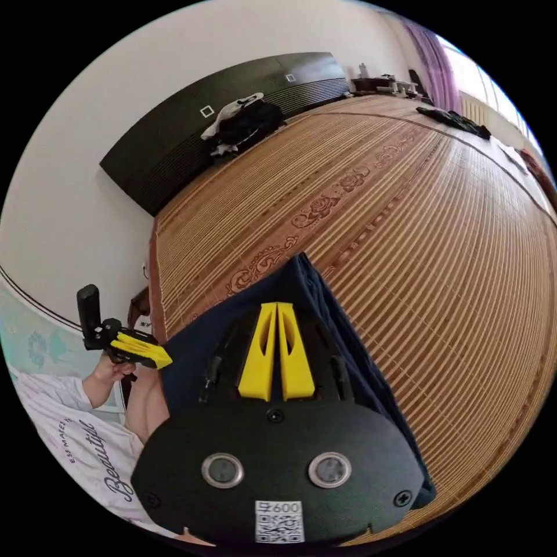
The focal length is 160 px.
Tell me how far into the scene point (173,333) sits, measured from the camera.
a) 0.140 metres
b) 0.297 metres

b) 0.297 metres

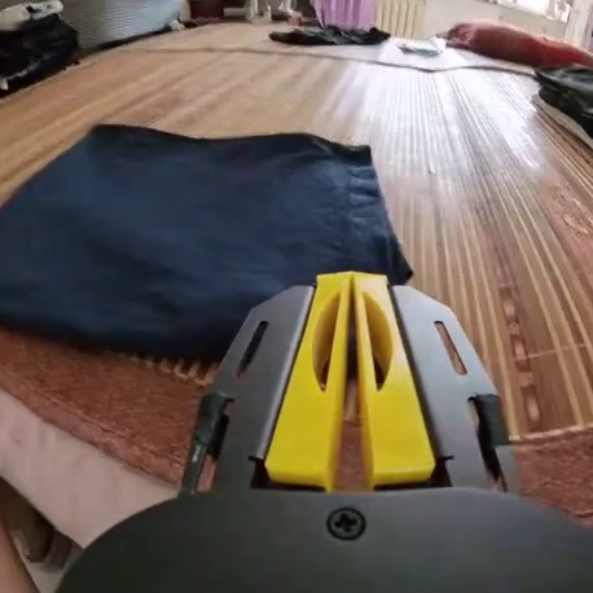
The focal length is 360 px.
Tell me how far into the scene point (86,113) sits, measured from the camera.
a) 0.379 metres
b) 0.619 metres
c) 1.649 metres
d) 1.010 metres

b) 0.619 metres

